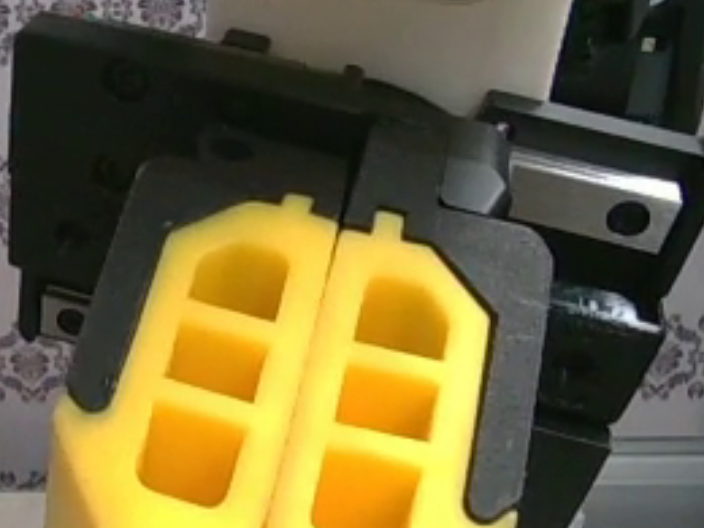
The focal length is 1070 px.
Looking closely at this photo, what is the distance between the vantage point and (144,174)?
0.132 m

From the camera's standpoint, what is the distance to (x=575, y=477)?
175 mm

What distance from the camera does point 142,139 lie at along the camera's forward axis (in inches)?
5.94

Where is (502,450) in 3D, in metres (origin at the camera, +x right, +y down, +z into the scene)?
(0.016, 0.020, 0.119)

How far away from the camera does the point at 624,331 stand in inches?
6.47

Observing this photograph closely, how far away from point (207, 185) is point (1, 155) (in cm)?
65.4

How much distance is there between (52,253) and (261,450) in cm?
6.8

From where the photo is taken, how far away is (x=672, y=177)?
0.535ft

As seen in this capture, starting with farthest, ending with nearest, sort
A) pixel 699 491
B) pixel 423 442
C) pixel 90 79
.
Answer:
1. pixel 699 491
2. pixel 90 79
3. pixel 423 442

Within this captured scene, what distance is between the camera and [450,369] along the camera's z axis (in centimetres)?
12.3

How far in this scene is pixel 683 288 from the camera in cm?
80.9

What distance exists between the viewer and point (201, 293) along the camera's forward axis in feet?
0.416

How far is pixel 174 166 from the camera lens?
135 mm

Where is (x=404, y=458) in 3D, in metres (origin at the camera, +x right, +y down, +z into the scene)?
(0.005, 0.021, 0.116)

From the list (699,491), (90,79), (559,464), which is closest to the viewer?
(90,79)

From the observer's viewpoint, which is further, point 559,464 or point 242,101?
point 559,464

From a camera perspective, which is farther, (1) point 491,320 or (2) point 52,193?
(2) point 52,193

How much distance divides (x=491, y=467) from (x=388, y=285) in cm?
2.5

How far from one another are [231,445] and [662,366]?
757mm

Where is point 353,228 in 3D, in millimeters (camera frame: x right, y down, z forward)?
(0, -4, 133)

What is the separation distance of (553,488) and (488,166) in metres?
0.060

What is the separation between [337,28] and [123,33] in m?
0.030

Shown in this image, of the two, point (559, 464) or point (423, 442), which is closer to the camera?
point (423, 442)
